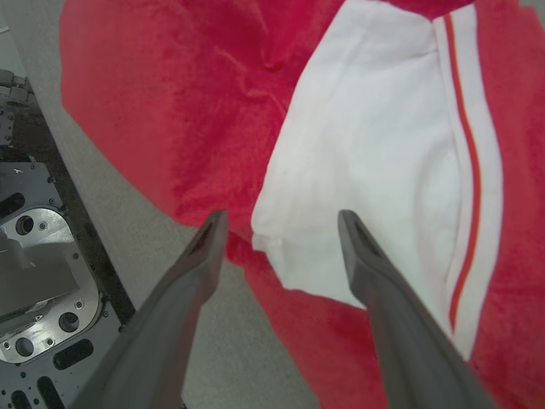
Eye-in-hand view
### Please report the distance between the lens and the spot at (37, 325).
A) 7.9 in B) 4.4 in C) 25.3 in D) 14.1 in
D) 14.1 in

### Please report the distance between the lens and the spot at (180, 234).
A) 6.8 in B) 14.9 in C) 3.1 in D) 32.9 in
A) 6.8 in

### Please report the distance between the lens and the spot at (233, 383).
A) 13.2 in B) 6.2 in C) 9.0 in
B) 6.2 in

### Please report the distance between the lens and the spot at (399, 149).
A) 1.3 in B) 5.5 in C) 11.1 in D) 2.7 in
B) 5.5 in

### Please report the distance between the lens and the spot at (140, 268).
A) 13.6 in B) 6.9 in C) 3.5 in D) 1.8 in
B) 6.9 in

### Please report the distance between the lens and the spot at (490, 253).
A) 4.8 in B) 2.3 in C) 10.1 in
A) 4.8 in

